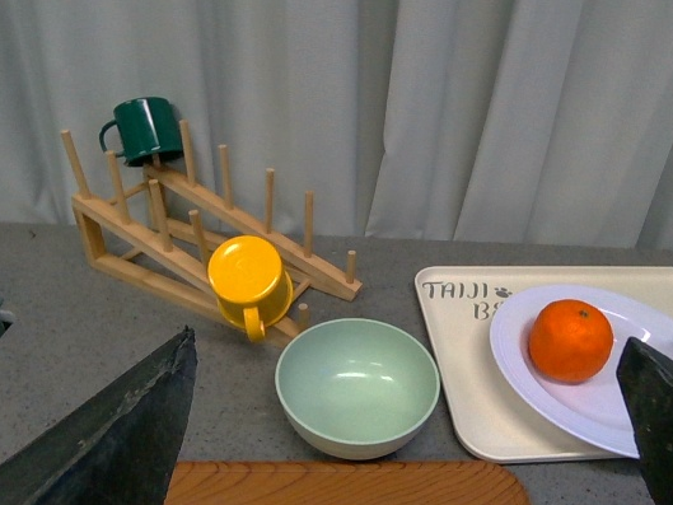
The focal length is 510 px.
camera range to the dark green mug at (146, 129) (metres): 0.618
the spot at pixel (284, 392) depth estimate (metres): 0.412
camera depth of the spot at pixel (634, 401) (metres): 0.092
